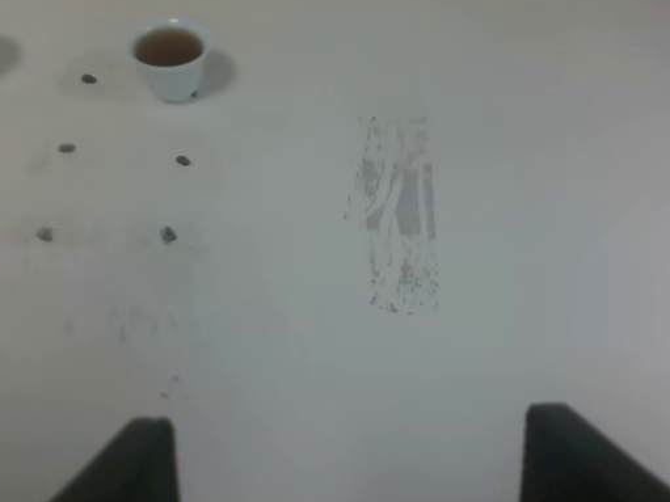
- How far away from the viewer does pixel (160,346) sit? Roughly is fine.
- About 42 cm
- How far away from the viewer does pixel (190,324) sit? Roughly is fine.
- About 43 cm
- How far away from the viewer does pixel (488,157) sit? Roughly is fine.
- About 53 cm
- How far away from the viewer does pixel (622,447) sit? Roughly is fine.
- About 40 cm
